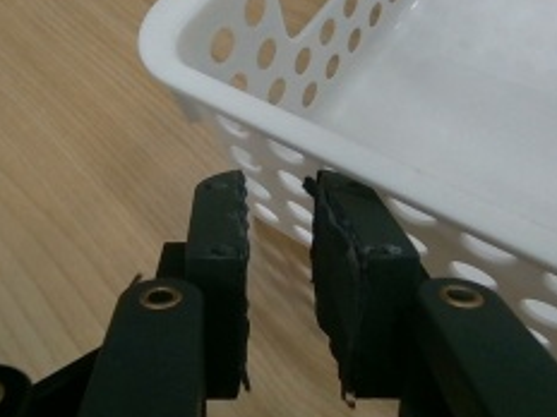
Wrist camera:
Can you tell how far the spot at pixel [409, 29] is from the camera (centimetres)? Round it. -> Somewhere near 20 cm.
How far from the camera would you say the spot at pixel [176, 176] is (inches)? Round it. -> Looks like 7 in.
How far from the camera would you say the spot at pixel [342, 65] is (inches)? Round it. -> Looks like 7 in.
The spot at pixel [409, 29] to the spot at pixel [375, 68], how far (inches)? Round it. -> ~1 in
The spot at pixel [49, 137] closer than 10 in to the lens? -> Yes.
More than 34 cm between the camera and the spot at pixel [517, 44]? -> No.
